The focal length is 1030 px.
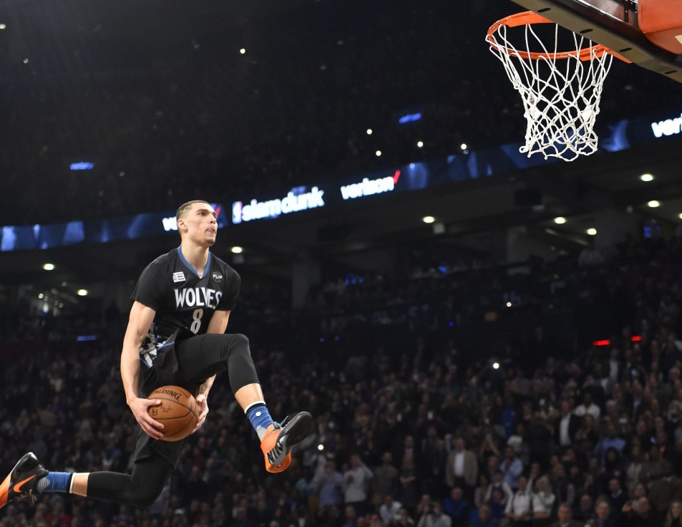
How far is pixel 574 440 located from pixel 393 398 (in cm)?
461

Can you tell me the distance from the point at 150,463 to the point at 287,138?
72.2 ft

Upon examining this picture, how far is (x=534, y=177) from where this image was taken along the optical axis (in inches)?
950

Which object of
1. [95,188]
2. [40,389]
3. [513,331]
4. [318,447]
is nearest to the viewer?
[318,447]

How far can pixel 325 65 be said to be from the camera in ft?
99.0

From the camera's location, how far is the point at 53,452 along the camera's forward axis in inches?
866

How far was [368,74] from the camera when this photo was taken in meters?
29.0

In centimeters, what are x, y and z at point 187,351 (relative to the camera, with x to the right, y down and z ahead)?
(-97, 55, 653)

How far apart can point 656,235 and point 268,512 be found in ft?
35.6

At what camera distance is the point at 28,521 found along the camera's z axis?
746 inches

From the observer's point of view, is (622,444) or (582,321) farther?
(582,321)

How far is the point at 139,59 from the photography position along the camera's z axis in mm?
32571

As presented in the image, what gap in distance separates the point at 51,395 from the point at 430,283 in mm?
9486

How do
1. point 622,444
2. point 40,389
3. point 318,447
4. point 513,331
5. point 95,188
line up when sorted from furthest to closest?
point 95,188 > point 40,389 > point 513,331 > point 318,447 > point 622,444

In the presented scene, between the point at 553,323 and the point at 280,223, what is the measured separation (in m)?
9.36

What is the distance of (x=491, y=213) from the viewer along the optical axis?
2755 cm

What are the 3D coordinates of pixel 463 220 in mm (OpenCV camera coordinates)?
(3313, -1153, 28003)

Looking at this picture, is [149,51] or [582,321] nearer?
[582,321]

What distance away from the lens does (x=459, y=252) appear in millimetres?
29358

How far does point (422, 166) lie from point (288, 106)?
6460 millimetres

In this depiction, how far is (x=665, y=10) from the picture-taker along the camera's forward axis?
20.7 feet

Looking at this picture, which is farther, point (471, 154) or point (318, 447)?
point (471, 154)

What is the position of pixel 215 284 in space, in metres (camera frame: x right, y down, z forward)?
(-0.82, 0.14, 6.77)
